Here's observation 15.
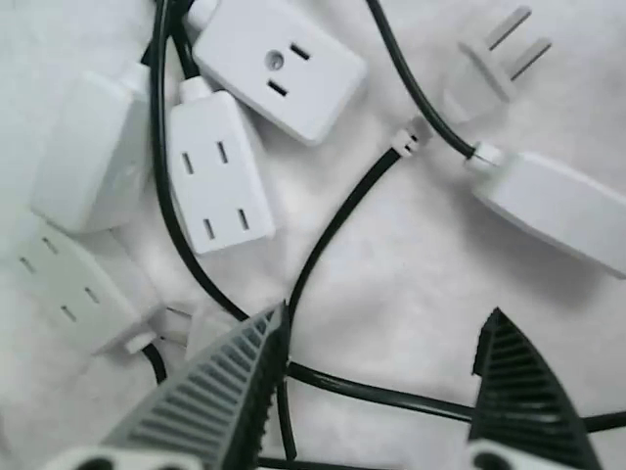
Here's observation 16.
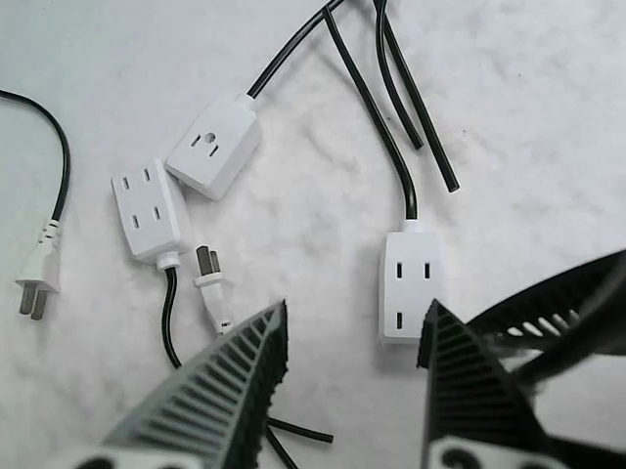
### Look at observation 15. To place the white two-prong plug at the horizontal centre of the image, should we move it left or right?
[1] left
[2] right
1

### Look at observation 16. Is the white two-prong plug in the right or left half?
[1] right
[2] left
2

